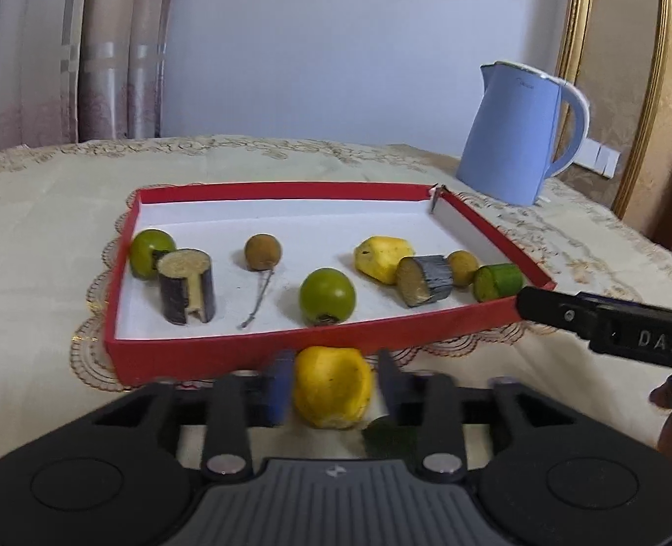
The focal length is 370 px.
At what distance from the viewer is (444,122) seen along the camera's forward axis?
1077 millimetres

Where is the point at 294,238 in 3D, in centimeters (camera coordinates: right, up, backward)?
(-3.5, 2.9, -31.2)

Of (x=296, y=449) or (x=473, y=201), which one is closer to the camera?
(x=296, y=449)

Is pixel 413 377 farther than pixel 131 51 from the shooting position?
No

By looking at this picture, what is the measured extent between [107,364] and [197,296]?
6.7 cm

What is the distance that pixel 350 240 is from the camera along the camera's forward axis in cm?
32.7

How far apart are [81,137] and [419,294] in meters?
0.868

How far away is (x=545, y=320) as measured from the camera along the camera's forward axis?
0.170 metres

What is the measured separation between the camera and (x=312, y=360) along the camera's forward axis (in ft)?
0.507

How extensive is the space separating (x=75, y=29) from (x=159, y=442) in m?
0.912

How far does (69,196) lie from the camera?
32.0cm

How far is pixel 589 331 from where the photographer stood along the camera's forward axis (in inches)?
5.45

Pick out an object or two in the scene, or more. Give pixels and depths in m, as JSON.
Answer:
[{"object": "brown longan", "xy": [262, 252], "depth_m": 0.253}]

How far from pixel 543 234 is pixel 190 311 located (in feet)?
1.503

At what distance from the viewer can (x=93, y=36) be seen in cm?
57.4

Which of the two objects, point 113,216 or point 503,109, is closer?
point 113,216

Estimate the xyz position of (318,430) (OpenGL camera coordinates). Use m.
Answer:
(-0.009, -0.076, -0.167)

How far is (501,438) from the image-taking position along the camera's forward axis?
73 mm
